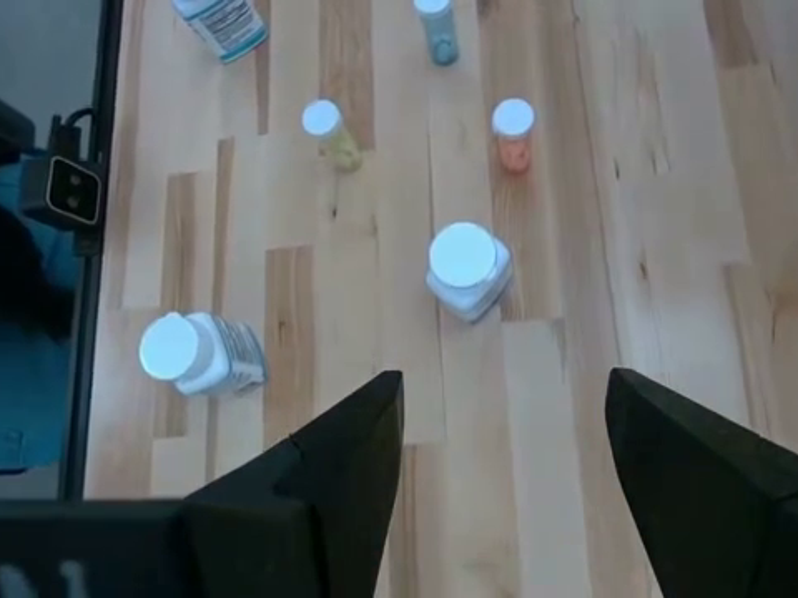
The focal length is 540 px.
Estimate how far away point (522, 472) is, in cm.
35.8
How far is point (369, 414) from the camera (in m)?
0.08
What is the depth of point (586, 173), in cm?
39.8
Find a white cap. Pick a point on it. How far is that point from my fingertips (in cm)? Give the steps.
Where the fingertips would meet: at (512, 393), depth ≈ 10.9 cm
White cap: at (463, 243), depth ≈ 31.1 cm
Ahead = object depth - fingertip depth = 31.1 - 10.9 = 20.2 cm
Right of the fingertips ≈ -0.9 cm
Down from the fingertips ≈ -5.2 cm
Straight-line distance = √(ahead² + right² + down²) = √(20.2² + (-0.9)² + (-5.2)²) = 20.9 cm
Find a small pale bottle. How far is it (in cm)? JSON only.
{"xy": [323, 118], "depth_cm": 36.7}
